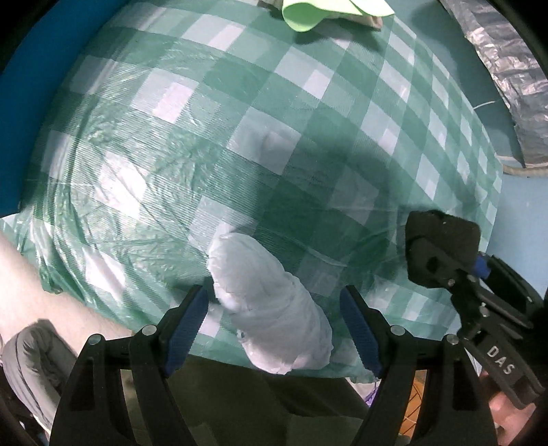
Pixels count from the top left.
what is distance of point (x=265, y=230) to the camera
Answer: 12.3 centimetres from the camera.
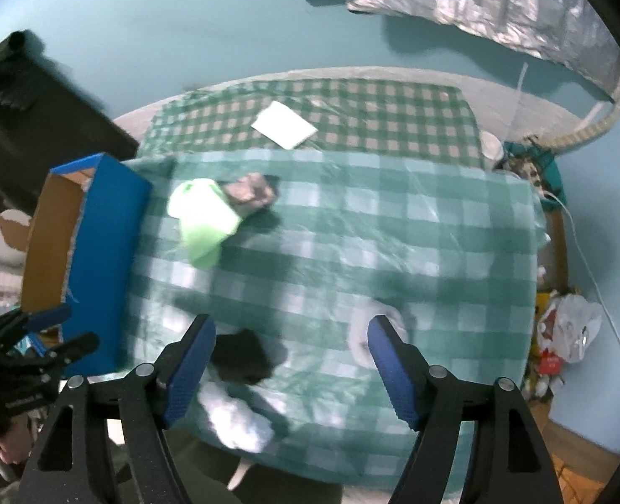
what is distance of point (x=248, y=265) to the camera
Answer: 28.7 centimetres from the camera.
